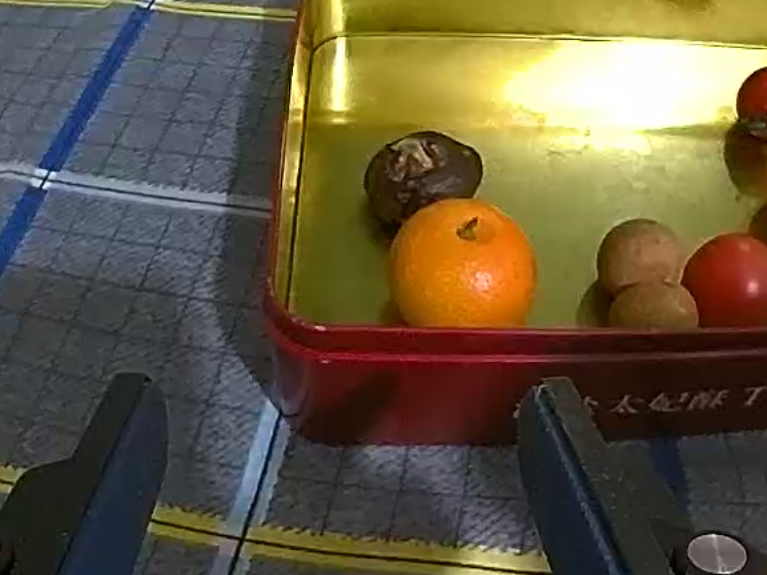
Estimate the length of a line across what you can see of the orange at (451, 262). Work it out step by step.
True size ≈ 3.8 cm
Edges: (390, 262), (534, 262)
Size in pixels = 534 − 390 = 144 px
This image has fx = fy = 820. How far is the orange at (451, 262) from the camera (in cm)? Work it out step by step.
Depth = focal length × true size ÷ size in pixels = 820 × 3.8 ÷ 144 = 21.6 cm
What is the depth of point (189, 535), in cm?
18.9
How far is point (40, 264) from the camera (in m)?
0.251
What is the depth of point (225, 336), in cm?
23.2
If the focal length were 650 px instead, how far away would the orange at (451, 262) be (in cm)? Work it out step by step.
Depth = focal length × true size ÷ size in pixels = 650 × 3.8 ÷ 144 = 17.2 cm
